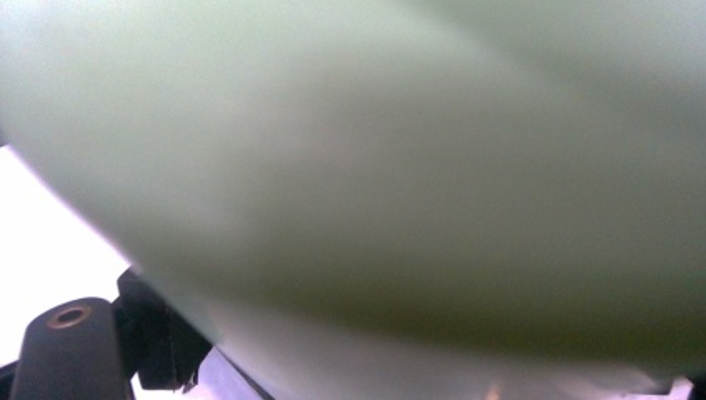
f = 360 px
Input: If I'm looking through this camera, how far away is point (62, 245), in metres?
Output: Roughly 0.283 m.
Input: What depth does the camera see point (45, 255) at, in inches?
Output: Roughly 10.9 in.
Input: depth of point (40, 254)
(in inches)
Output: Roughly 10.9 in.
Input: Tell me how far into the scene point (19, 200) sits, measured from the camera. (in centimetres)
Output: Roughly 30.4 cm.
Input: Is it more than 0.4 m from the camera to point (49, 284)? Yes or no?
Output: No.
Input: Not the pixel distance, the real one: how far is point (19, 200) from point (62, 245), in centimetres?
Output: Roughly 6.8 cm.
